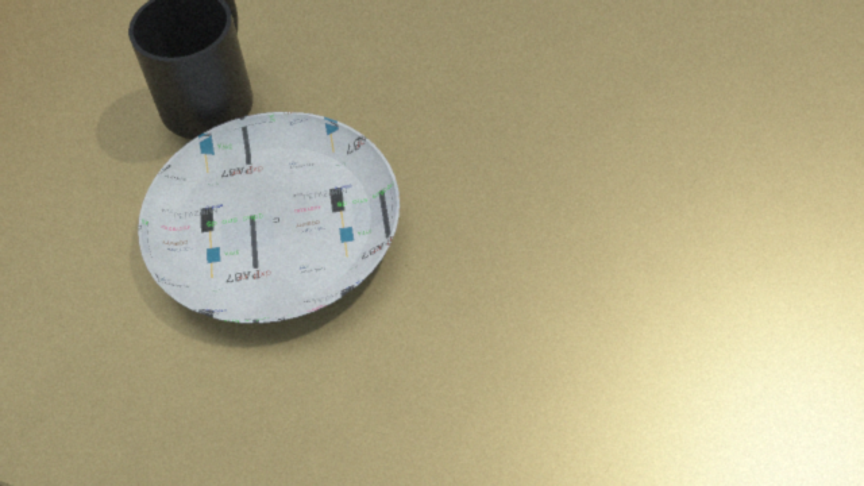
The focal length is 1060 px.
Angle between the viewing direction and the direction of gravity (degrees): 35
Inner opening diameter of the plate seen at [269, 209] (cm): 18.6
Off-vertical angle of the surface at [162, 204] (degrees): 54
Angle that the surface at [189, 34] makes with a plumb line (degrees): 0
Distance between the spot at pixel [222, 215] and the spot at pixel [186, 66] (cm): 11.2
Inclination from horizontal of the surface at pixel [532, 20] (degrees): 0
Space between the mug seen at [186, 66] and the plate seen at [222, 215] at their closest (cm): 0.9
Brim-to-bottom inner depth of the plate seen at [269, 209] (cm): 1.6
